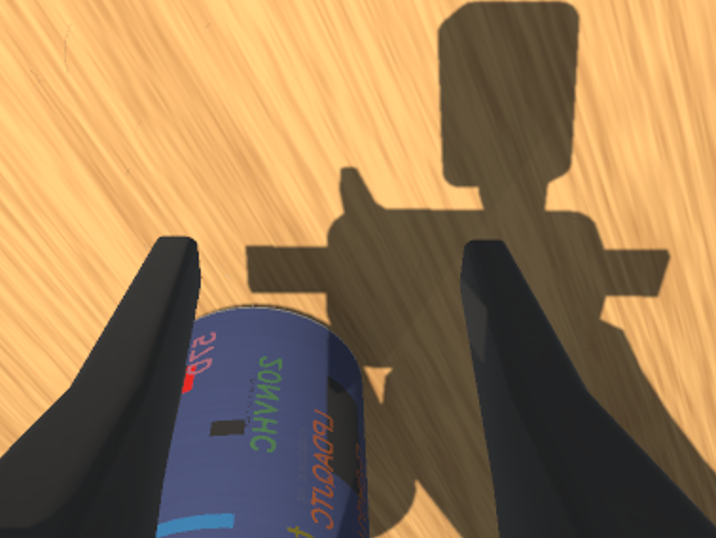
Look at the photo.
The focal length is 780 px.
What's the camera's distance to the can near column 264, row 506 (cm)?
Roughly 19.8 cm
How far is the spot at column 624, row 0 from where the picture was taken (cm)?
Roughly 20.2 cm
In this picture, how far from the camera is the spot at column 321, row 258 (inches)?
Roughly 9.9 in
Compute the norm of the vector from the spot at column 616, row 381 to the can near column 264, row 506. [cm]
Roughly 14.9 cm
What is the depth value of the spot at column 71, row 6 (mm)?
Roughly 198 mm
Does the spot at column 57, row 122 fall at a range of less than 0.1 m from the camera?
Nope
